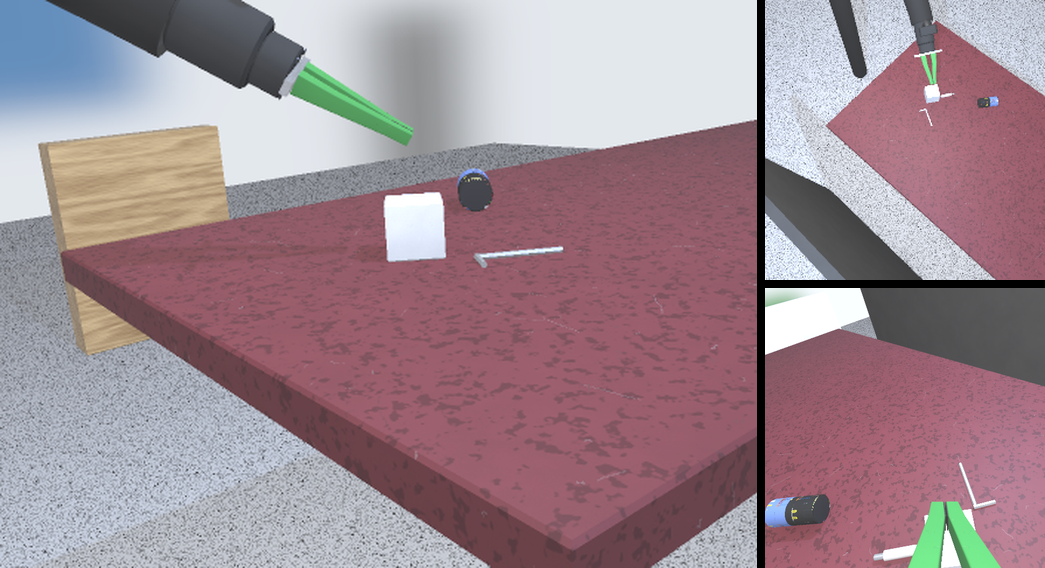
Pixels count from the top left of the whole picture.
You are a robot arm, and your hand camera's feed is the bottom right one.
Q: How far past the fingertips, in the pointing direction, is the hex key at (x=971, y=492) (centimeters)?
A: 9.6 centimeters.
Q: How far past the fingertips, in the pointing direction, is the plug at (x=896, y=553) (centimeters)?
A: 4.9 centimeters.
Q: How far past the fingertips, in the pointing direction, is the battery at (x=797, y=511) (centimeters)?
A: 8.6 centimeters.
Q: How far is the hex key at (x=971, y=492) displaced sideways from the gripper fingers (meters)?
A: Right 0.038 meters.
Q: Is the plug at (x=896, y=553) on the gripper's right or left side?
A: Left.
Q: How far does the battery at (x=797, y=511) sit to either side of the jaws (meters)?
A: Left 0.161 meters.
